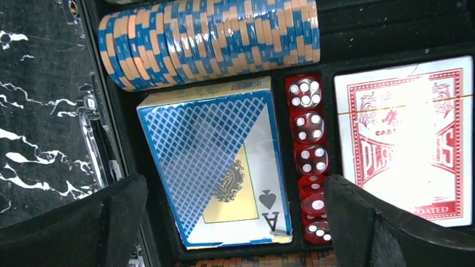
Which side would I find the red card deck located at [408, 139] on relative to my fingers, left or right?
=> right
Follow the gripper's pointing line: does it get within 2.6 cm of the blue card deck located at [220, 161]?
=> yes
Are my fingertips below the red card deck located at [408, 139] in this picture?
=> yes
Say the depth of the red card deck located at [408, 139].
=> roughly 16.3 cm
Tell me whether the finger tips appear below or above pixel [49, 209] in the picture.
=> above
